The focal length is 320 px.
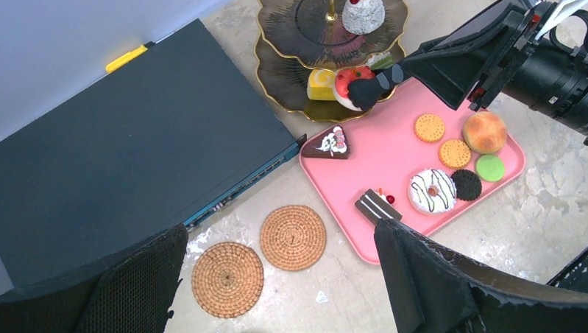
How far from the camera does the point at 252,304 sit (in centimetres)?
45.2

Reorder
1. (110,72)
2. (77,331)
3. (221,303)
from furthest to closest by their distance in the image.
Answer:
(110,72), (221,303), (77,331)

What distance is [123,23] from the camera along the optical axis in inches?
21.85

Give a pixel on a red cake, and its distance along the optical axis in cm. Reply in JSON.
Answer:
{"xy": [344, 82], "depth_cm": 43.5}

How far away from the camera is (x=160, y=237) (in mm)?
121

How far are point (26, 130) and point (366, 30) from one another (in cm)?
55.0

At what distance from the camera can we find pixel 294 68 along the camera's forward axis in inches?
21.26

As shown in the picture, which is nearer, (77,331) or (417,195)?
(77,331)

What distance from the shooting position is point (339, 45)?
422 mm

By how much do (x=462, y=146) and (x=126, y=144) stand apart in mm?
524

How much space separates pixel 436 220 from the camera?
46.7 cm

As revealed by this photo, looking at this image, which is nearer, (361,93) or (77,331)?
(77,331)

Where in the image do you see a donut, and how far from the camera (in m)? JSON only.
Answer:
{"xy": [431, 191], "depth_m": 0.457}

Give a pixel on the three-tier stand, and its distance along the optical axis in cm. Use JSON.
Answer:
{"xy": [280, 78], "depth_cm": 52.8}

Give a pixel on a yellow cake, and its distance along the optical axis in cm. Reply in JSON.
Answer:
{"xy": [321, 83], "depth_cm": 49.5}

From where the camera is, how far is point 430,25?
1.847ft

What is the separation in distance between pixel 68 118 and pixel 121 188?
0.158 metres

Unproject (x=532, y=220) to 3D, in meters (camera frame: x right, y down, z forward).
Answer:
(0.359, 0.081, 0.460)

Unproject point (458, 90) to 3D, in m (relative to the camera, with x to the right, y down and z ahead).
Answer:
(0.172, -0.079, 0.325)

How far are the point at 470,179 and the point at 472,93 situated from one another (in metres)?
0.192

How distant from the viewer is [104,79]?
532 millimetres

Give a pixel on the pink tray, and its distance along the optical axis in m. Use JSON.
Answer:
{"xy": [398, 152], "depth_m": 0.500}
